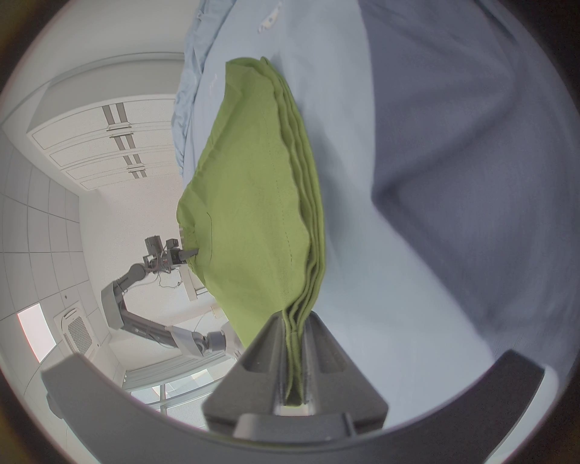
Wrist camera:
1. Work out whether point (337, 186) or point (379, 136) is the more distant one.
Point (337, 186).
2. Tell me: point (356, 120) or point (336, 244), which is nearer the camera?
Point (356, 120).
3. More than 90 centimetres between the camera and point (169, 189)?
Yep.
